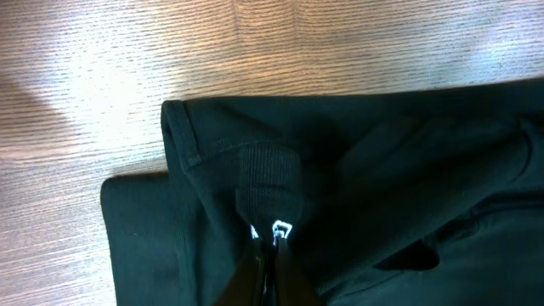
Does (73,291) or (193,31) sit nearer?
(193,31)

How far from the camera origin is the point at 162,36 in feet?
0.546

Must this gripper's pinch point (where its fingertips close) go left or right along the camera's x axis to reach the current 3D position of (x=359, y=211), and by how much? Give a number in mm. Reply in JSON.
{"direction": "right", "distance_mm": 59}

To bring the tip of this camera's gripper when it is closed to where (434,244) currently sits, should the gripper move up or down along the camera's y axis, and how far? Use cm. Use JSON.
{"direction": "down", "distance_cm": 3.3}

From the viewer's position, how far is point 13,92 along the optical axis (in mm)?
167

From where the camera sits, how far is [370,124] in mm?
191

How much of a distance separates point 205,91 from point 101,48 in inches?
2.59

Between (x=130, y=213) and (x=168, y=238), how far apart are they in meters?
0.030

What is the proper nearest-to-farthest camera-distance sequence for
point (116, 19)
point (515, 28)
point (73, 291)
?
point (116, 19) < point (515, 28) < point (73, 291)

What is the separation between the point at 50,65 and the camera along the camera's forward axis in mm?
165

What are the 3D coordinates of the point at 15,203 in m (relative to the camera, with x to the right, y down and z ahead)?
(-0.176, 0.034, 0.187)

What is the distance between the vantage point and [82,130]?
0.177 meters

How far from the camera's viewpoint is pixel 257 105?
0.181m

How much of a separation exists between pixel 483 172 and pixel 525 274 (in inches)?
4.91

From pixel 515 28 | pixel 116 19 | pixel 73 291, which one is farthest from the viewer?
pixel 73 291

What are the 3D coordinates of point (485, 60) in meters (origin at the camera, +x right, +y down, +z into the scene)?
(0.147, -0.064, 0.188)

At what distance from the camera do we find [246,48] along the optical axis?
173 mm

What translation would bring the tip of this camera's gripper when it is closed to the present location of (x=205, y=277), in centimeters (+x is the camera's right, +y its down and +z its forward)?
(-4.9, 5.7, 10.7)

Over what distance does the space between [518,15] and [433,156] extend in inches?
4.22

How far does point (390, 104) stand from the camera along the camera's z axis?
190 mm

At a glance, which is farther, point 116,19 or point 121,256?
point 121,256

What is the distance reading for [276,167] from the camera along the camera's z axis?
0.358 feet

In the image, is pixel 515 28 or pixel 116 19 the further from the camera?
pixel 515 28

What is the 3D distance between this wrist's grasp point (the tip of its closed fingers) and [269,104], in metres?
0.109

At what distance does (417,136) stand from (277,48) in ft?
0.371

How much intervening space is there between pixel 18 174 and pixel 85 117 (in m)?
0.062

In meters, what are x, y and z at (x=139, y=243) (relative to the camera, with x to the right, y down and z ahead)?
(-0.092, 0.062, 0.190)
